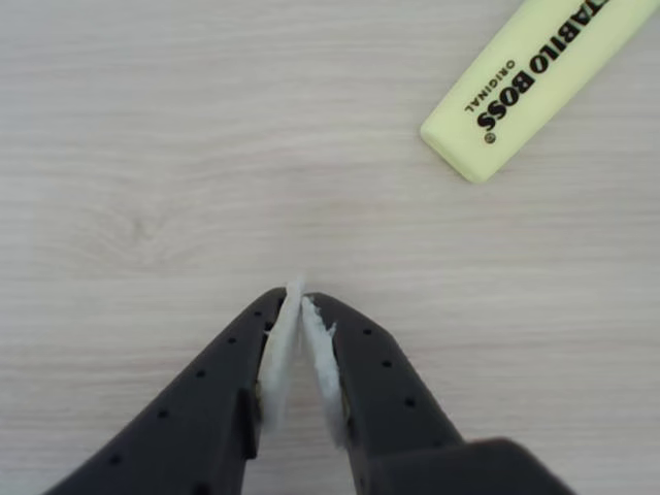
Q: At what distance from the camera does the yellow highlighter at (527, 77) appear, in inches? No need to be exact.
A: 4 in.
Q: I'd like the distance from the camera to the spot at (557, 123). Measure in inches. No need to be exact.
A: 5 in.
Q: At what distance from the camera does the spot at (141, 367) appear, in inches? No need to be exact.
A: 5 in.
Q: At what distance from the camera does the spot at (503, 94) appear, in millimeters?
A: 108 mm.
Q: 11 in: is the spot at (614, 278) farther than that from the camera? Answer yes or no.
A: No.
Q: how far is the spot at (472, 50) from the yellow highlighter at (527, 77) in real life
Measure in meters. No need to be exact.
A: 0.02 m.
